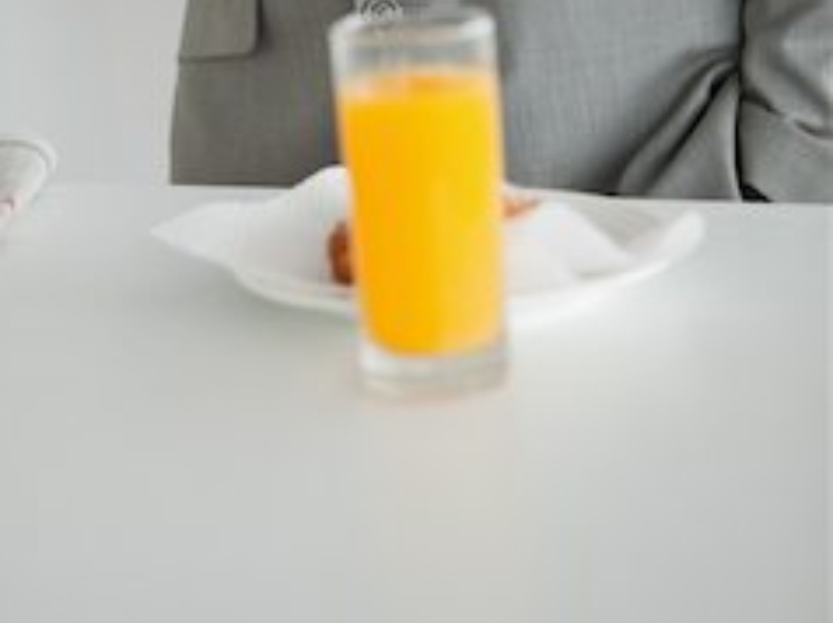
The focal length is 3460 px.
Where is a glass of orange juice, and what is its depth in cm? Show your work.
Position in the image: (425, 194)
Edges: (414, 12), (435, 390)
Apparent span = √((435 - 414)² + (390 - 12)²) = 379 px
Physical span ≈ 14.5 cm
Distance = focal length · physical span / apparent span = 3460 · 14.5 / 379 = 132.4 cm
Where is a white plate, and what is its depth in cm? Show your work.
Position in the image: (540, 246)
Edges: (155, 232), (694, 246)
Apparent span = √((694 - 155)² + (246 - 232)²) = 539 px
Physical span ≈ 22.3 cm
Distance = focal length · physical span / apparent span = 3460 · 22.3 / 539 = 143.2 cm
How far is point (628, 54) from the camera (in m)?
1.825
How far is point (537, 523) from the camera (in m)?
1.236
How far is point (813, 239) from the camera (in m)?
1.488
